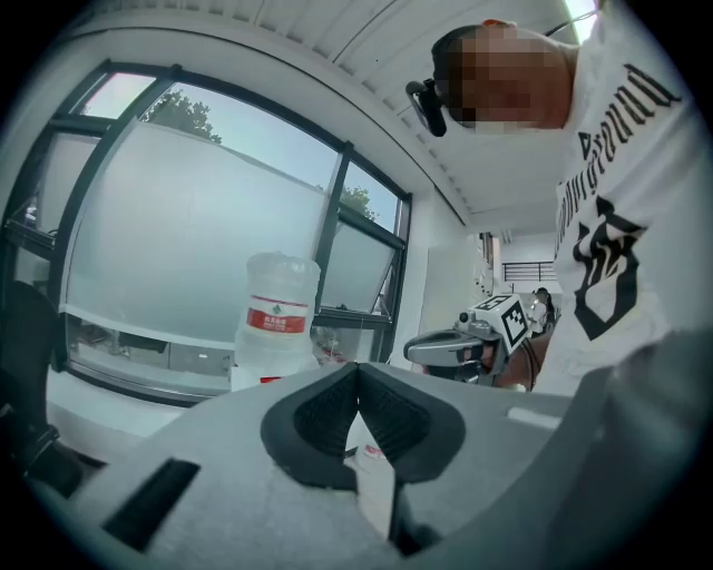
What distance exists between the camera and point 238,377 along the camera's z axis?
0.51 meters

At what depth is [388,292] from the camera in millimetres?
1741

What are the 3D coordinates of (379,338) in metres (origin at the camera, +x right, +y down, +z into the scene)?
(0.237, 0.604, 1.723)

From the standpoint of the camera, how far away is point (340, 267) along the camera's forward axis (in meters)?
1.41

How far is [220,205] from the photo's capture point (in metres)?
0.80

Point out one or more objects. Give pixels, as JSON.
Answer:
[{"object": "frosted window", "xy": [168, 246]}, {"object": "big water jug", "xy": [276, 317]}]

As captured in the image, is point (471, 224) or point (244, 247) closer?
point (244, 247)

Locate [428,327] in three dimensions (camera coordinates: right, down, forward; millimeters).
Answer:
(621, 399, 1374)

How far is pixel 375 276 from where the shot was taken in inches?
66.60

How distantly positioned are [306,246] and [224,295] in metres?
0.63

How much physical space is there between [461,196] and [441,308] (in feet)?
5.88

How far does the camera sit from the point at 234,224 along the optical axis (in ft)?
2.84

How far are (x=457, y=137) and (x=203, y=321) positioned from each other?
2.55 m

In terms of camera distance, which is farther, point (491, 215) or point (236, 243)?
point (491, 215)

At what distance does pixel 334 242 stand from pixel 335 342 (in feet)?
3.02

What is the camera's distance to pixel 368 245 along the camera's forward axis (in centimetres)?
154.3

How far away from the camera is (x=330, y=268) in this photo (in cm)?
134.8

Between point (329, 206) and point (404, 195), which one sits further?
point (404, 195)
